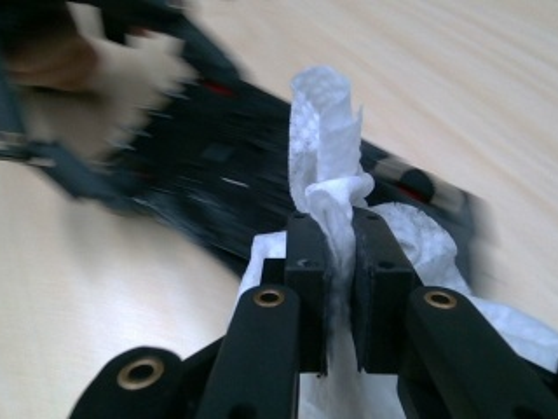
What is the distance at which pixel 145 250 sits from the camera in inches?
6.52

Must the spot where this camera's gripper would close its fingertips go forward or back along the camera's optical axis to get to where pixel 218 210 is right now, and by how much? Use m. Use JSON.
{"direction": "forward", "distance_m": 0.026}

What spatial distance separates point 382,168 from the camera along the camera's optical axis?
10.9cm

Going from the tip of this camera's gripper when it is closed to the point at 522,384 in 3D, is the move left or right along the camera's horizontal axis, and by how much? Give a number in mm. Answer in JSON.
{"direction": "right", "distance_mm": 18}

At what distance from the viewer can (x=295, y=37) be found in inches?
9.78

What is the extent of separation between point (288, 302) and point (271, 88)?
177mm

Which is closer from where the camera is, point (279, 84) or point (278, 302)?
point (278, 302)

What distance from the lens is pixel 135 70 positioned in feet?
0.816

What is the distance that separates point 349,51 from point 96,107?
0.157 metres

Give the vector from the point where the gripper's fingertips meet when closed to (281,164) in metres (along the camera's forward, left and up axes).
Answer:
(0.024, 0.012, 0.022)

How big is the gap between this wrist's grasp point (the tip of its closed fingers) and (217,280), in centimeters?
6.0

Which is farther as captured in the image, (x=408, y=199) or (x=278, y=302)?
(x=408, y=199)

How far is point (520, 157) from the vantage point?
16.7 centimetres

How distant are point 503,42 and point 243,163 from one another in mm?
183

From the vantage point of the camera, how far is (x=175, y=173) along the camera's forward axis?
0.475 ft

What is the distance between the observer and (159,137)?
152 mm

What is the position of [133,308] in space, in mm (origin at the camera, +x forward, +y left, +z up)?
(150, 57, -39)

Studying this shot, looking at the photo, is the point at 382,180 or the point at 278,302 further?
the point at 382,180

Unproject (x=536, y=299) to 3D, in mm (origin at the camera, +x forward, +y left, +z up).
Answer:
(131, -92, -32)

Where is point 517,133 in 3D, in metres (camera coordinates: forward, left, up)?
(0.176, -0.114, 0.036)

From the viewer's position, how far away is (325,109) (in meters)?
0.089

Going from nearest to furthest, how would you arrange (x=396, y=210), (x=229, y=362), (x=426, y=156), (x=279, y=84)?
1. (x=229, y=362)
2. (x=396, y=210)
3. (x=426, y=156)
4. (x=279, y=84)

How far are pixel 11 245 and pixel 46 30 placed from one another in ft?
0.322

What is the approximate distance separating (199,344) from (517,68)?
0.702 feet

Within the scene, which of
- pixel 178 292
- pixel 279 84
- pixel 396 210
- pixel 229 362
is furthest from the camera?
pixel 279 84

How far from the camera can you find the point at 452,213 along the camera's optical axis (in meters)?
0.105

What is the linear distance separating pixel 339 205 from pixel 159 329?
0.092 m
